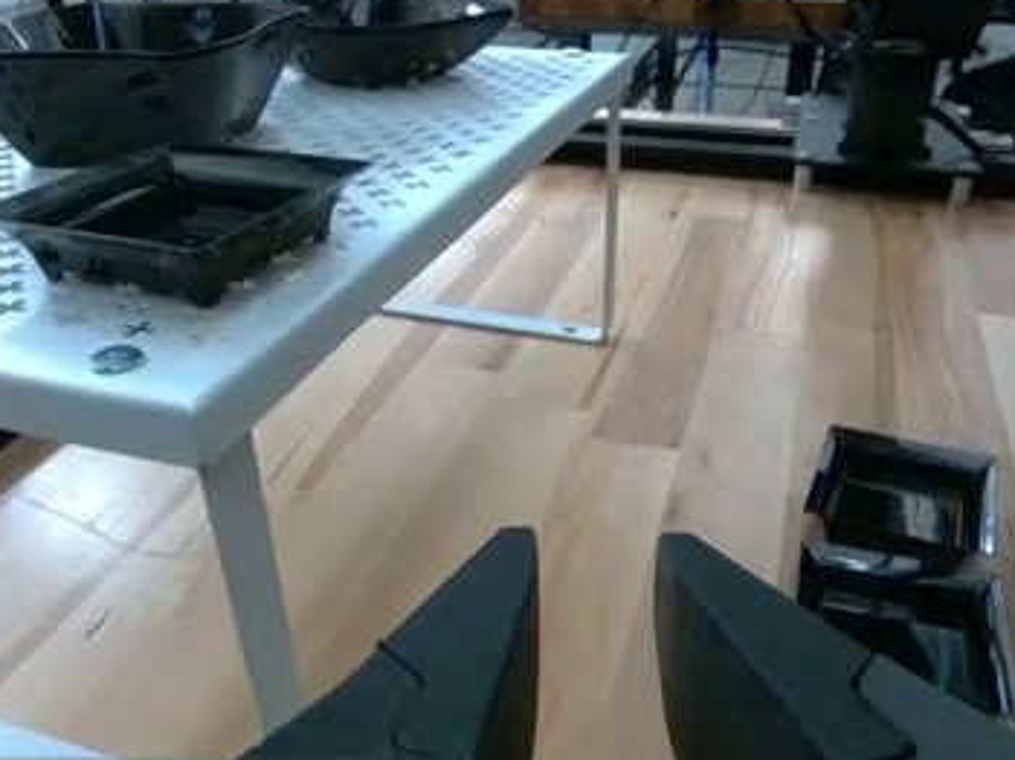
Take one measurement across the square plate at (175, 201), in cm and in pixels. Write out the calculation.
Physical size ≈ 6.9 cm
Opposite edges: (1, 227), (329, 227)
Size in the image = 329 - 1 = 328 px
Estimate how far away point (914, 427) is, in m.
0.405
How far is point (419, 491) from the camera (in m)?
0.370
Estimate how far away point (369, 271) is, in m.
0.212
